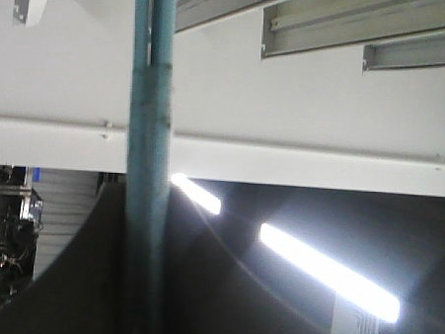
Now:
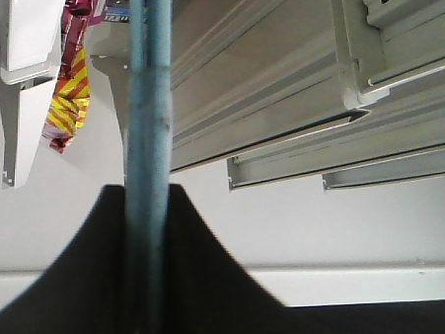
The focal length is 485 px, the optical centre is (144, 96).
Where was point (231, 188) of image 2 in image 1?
[263, 57]
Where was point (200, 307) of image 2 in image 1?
on the gripper
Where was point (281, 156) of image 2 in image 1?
[331, 23]
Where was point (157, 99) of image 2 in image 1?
moved
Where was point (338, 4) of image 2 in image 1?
out of view
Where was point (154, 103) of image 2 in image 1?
moved
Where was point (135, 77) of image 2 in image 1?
moved
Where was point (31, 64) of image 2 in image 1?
out of view
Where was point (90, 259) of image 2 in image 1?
on the gripper
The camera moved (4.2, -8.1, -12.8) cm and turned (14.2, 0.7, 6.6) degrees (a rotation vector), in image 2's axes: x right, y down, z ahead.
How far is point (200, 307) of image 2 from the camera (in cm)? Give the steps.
In image 1: it moves with the camera, so can't triangulate
Depth ≈ 6.9 cm
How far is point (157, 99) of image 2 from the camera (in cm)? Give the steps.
In image 1: it moved, so can't triangulate
Depth ≈ 10.0 cm
